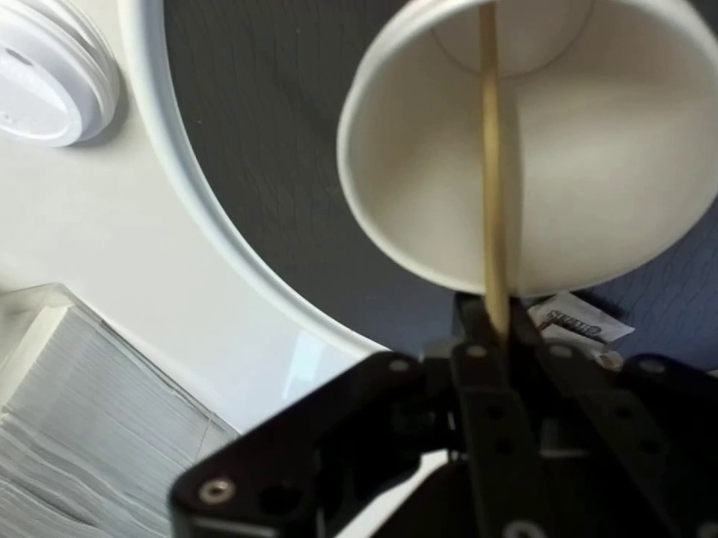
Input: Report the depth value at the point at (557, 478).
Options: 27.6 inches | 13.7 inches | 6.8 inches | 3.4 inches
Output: 3.4 inches
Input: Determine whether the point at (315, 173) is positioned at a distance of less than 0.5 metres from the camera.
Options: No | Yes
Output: Yes
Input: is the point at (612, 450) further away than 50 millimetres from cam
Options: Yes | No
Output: Yes
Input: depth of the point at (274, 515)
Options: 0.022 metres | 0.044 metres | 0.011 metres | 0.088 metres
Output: 0.088 metres
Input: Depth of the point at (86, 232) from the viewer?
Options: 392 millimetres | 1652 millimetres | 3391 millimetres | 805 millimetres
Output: 392 millimetres
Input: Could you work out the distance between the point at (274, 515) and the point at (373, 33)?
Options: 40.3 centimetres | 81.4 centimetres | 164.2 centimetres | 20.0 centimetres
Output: 20.0 centimetres
